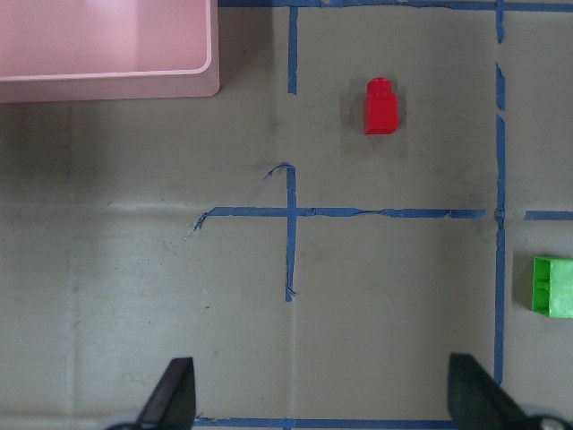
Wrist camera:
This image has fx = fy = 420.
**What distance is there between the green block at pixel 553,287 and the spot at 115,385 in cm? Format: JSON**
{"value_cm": 49.4}

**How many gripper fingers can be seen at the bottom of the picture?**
Two gripper fingers can be seen.

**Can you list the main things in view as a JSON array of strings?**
["pink bin", "red block", "green block-like object", "blue tape", "dark gripper fingers"]

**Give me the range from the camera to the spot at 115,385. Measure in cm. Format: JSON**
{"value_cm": 47.3}

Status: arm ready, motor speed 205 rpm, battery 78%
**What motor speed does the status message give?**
The motor speed is 205 rpm.

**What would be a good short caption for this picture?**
Robot gripper above a taped work surface

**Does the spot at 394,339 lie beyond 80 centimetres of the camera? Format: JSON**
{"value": false}

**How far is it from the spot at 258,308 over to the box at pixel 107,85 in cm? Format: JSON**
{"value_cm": 28.0}

